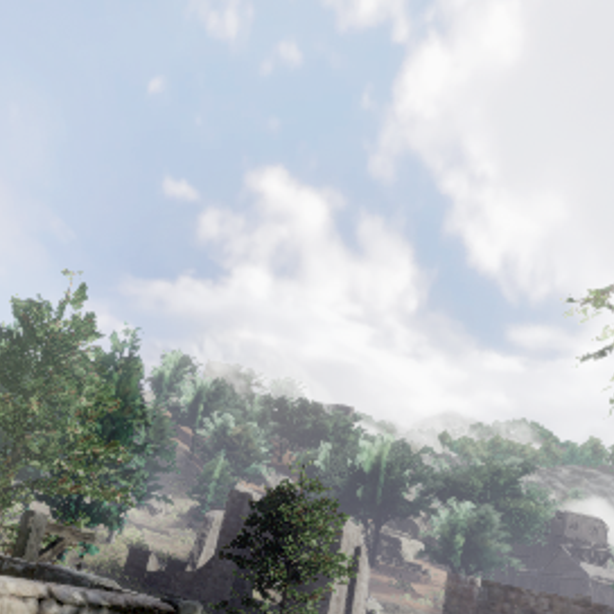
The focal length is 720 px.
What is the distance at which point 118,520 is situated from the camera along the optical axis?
29.4 meters

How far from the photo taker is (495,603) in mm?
32545

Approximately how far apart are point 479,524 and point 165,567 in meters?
29.9

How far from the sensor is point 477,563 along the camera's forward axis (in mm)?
59527

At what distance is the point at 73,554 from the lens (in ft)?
123

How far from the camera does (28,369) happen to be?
22.1m

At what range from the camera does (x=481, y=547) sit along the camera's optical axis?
5994 centimetres

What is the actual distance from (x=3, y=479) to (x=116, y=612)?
1413 centimetres

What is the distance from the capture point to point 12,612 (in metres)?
4.39

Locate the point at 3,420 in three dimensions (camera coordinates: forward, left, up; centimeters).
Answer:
(1818, 829, -319)

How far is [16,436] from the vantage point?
20272mm

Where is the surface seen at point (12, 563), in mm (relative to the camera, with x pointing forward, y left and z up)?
(7015, 3127, -2751)

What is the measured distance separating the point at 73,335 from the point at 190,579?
777 inches

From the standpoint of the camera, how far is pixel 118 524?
29311mm

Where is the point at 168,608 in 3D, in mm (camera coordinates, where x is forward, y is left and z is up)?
(6164, 1266, -2723)
